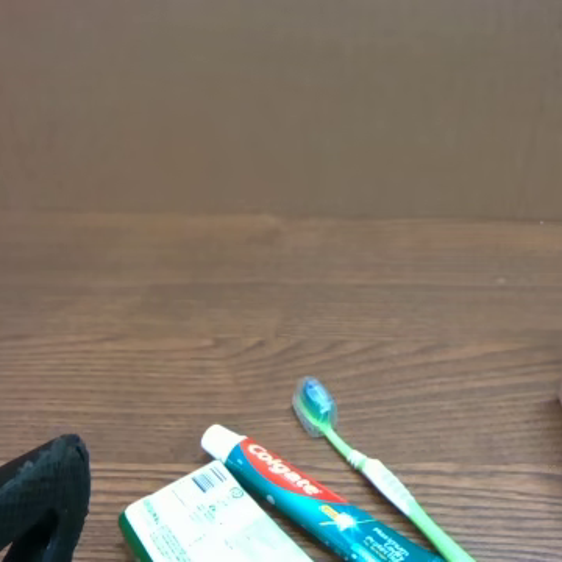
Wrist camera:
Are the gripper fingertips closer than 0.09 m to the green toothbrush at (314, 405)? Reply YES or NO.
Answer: NO
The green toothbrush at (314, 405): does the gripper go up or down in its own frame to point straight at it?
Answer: down
